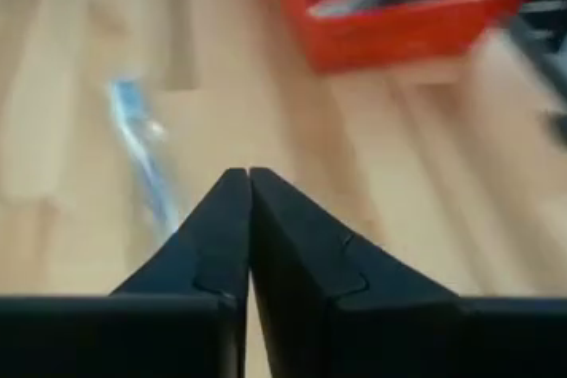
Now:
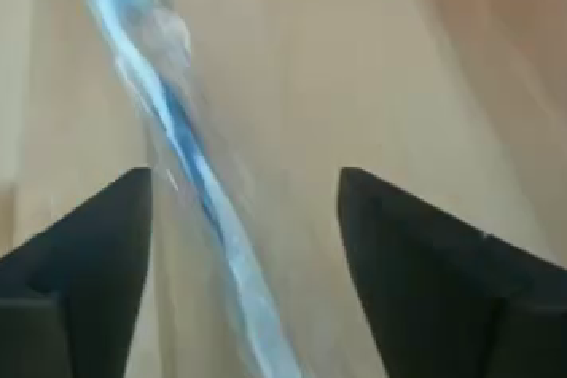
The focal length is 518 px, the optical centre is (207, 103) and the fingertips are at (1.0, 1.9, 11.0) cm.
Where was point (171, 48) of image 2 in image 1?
[155, 141]
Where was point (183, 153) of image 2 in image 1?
[156, 189]
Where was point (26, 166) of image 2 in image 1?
[62, 188]
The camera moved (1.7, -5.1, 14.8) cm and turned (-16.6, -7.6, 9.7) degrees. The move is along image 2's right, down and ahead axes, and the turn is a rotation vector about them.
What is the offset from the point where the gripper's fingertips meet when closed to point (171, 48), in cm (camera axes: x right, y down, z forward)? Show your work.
Match in image 1: (155, 141)
Lens distortion: small
Corrected for the turn = (155, 141) rotated by (16.6, 7.6, -9.7) degrees = (218, -8)
Disparity in y = -8 − 48 = -56 px
Pixels from centre = -8 − 103 = -111 px
Depth = (focal length × move down − pixels from centre × move ahead) / disparity = (518 × (-5.1) − (-111) × 14.8) / (-56) = (-2641.8 − (-1642.8)) / (-56) = -999 / (-56) = 17.8 cm
Right of the camera = (x − centre x) × depth / focal length = (171 − 207) × 17.8 / 518 = -1.2 cm
Down from the camera = (y − centre y) × depth / focal length = (48 − 103) × 17.8 / 518 = -1.9 cm
From the fingertips = (right, down, depth) − fingertips = (-1.2, -1.9, 17.8) − (1.0, 1.9, 11.0) = (-2.2, -3.8, 6.8) cm
Is that point where the fingertips would close? no
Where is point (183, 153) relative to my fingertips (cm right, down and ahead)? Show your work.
Match in image 1: (156, 189)
Lens distortion: small
Corrected for the turn = (156, 189) rotated by (16.6, 7.6, -9.7) degrees = (228, 40)
Disparity in y = 40 − 153 = -113 px
Pixels from centre = 40 − 103 = -63 px
Depth = (focal length × move down − pixels from centre × move ahead) / disparity = (518 × (-5.1) − (-63) × 14.8) / (-113) = (-2641.8 − (-932.4)) / (-113) = -1709.4 / (-113) = 15.1 cm
Right of the camera = (x − centre x) × depth / focal length = (183 − 207) × 15.1 / 518 = -0.7 cm
Down from the camera = (y − centre y) × depth / focal length = (153 − 103) × 15.1 / 518 = 1.5 cm
From the fingertips = (right, down, depth) − fingertips = (-0.7, 1.5, 15.1) − (1.0, 1.9, 11.0) = (-1.7, -0.4, 4.1) cm
Is that point where the fingertips would close? no
